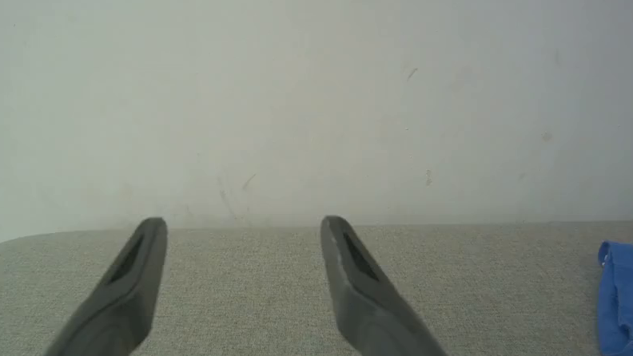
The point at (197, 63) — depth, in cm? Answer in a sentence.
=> Relative to the camera, the point at (197, 63) sits at a depth of 41 cm.
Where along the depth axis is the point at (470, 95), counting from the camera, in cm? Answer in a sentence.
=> The point at (470, 95) lies at roughly 43 cm from the camera.
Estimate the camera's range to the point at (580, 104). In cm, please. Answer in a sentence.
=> Relative to the camera, the point at (580, 104) sits at a depth of 44 cm.
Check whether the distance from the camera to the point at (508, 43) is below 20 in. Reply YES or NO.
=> YES
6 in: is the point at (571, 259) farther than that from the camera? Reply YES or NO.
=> YES
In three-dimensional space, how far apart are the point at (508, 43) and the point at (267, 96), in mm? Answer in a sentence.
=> distance from the point at (508, 43) to the point at (267, 96) is roughly 246 mm
